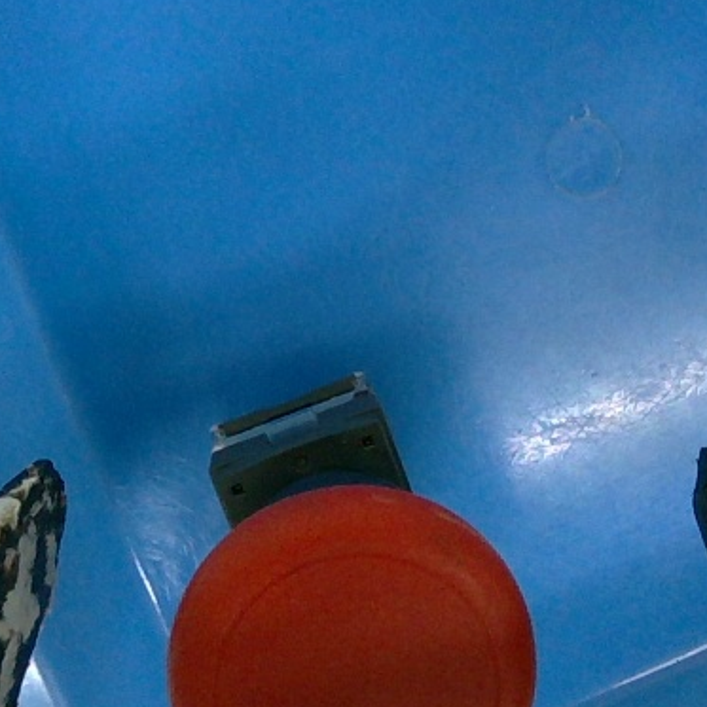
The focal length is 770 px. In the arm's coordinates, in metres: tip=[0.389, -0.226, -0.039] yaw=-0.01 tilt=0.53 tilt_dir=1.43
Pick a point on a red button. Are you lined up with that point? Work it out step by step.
Red button: at (351, 616)
Spot straight below the gripper: (387, 487)
Gap right in the picture ≈ -0.007 m
Gap up in the picture ≈ -0.008 m
Picture right, in the arm's axes = (cos(yaw), sin(yaw)) = (cos(-0.01), sin(-0.01)) = (1.000, -0.010)
Picture up, in the arm's axes = (-sin(yaw), cos(yaw)) = (0.010, 1.000)
Move = gap right · picture right + gap up · picture up = -0.007 · (1.000, -0.010) + (-0.008) · (0.010, 1.000) = (-0.007, -0.008) m
Target = tip + move = (0.389, -0.226) + (-0.007, -0.008) = (0.382, -0.234) m
Distance to move = √((-0.007)² + (-0.008)²) = 0.011 m
Lined up (within 0.02 m)? 0.011 < 0.02, so yes
